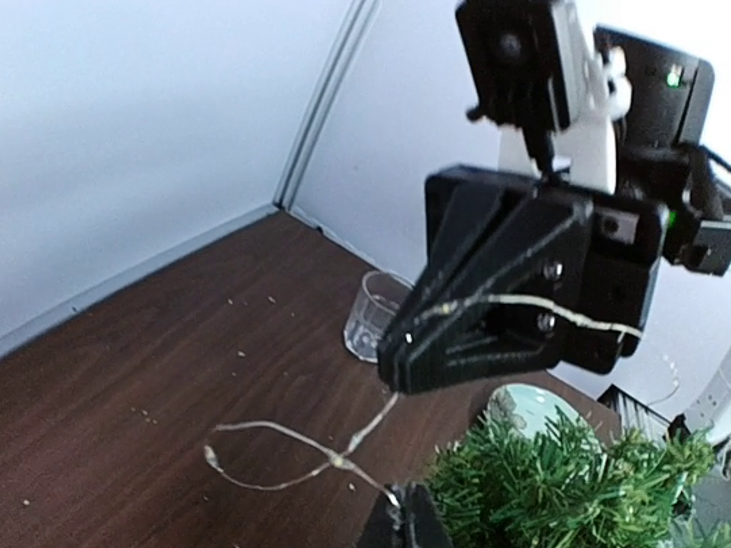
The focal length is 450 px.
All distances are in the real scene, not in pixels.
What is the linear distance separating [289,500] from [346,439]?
0.332 ft

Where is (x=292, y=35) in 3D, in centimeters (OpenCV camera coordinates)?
(-10.8, -33.4, 57.8)

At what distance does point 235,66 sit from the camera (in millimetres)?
518

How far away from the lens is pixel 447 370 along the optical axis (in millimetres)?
135

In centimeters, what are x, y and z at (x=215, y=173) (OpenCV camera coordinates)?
(-21.5, -14.2, 61.6)

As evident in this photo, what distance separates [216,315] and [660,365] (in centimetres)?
73.7

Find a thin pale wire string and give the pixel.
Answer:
(343,460)

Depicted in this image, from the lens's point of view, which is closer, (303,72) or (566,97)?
(566,97)

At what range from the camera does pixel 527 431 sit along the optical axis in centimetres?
55.8

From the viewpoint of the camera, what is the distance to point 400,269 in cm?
81.8

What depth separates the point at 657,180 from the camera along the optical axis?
0.213 metres

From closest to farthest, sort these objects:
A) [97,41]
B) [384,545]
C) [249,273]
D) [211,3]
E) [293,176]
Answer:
[384,545]
[97,41]
[211,3]
[249,273]
[293,176]

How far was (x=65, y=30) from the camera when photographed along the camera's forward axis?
283 millimetres

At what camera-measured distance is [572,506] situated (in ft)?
0.482

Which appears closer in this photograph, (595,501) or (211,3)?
(595,501)

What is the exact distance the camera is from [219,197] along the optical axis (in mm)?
661

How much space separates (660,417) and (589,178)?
31.86 inches

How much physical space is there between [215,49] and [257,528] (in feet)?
1.625
